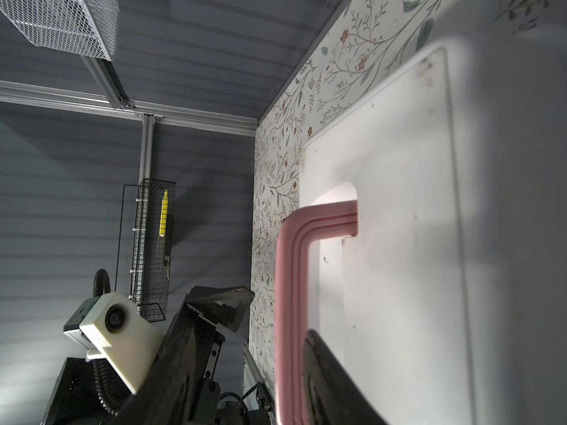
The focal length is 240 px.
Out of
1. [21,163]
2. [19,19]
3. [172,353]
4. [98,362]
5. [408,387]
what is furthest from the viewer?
[21,163]

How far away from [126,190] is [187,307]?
0.632 m

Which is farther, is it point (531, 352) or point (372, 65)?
point (372, 65)

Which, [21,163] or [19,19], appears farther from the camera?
[21,163]

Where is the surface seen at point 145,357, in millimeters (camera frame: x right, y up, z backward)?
(-128, -126, -205)

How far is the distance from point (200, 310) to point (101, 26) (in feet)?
1.235

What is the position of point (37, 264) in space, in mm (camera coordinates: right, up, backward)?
(-727, -144, -604)

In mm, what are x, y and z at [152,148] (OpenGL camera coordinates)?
(-445, 204, -748)

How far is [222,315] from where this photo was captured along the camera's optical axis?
25.6cm

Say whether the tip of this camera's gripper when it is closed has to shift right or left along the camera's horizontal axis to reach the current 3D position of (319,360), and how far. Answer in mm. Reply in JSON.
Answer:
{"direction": "right", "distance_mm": 26}

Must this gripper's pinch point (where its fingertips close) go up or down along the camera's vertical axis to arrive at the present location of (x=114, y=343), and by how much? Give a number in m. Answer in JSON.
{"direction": "down", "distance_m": 0.052}

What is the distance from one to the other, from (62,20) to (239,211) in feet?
2.122

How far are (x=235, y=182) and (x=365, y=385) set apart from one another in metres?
0.779

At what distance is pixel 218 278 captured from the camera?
2.685ft

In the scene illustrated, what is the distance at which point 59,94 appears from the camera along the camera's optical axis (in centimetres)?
61.9

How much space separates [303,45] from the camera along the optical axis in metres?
0.522

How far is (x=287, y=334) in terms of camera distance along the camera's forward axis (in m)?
0.097

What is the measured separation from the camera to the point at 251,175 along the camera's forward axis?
34.69 inches

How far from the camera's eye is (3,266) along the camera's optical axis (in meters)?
0.572

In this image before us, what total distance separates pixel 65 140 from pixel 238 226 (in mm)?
604

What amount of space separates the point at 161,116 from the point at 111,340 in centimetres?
74.5

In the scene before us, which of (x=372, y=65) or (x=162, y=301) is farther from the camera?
(x=162, y=301)

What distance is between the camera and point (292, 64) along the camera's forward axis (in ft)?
1.896

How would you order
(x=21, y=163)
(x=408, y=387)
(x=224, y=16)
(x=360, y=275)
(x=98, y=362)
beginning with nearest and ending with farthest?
(x=408, y=387)
(x=360, y=275)
(x=98, y=362)
(x=224, y=16)
(x=21, y=163)

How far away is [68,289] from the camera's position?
634 millimetres

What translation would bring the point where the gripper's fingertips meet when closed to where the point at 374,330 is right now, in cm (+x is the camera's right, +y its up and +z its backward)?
(5.9, -0.7, -3.4)

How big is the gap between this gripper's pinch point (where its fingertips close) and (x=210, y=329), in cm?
19.6
